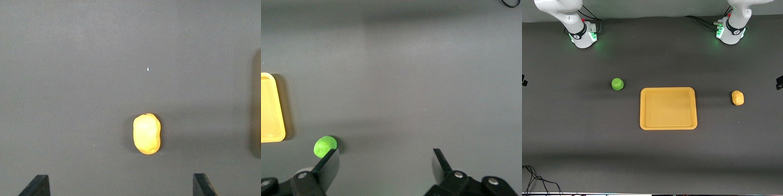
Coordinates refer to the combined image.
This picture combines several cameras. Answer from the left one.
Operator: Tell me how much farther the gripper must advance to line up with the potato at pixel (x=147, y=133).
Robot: Approximately 375mm.
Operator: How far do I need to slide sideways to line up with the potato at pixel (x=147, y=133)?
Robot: Right: 31mm.
